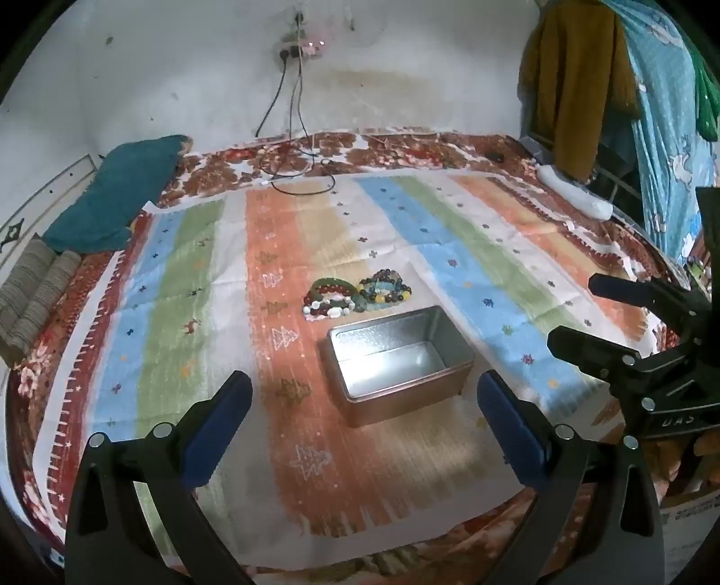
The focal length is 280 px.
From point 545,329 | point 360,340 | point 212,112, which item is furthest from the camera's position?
point 212,112

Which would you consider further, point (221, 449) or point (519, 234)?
point (519, 234)

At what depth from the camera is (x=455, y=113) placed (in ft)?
3.418

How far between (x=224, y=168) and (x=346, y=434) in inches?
36.04

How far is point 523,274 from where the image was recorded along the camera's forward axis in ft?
1.621

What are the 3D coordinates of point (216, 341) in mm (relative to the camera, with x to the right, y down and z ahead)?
(-206, 62, 342)

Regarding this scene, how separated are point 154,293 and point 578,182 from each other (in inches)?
58.10

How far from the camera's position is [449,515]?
0.192m

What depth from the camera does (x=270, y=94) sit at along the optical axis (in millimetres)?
804

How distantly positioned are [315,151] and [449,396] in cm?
92.1

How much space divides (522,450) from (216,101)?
121.2 centimetres

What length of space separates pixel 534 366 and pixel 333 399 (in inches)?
11.15

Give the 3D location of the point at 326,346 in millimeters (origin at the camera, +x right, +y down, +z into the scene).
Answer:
(-50, 65, 354)

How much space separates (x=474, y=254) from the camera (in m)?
0.528

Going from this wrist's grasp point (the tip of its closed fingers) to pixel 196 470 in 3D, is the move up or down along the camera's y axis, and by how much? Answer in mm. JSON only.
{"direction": "down", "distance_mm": 17}

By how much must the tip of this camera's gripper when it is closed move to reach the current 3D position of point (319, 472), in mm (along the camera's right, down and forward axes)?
(-45, 139, 100)

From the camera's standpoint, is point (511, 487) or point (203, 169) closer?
point (511, 487)

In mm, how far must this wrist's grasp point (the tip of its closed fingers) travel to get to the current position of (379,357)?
216

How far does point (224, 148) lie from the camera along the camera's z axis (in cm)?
88.4

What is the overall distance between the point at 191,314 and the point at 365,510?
365mm

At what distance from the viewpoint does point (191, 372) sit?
30.1 centimetres

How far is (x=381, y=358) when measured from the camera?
34.0 centimetres

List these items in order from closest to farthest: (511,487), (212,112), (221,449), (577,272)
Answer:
1. (221,449)
2. (511,487)
3. (577,272)
4. (212,112)

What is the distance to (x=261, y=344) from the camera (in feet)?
1.121

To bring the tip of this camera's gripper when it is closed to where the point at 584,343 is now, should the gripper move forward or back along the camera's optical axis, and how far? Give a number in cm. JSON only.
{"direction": "back", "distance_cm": 3.0}

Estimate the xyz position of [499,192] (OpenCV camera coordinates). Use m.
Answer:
(0.458, -0.354, 0.817)

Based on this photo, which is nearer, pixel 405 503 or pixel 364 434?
pixel 405 503
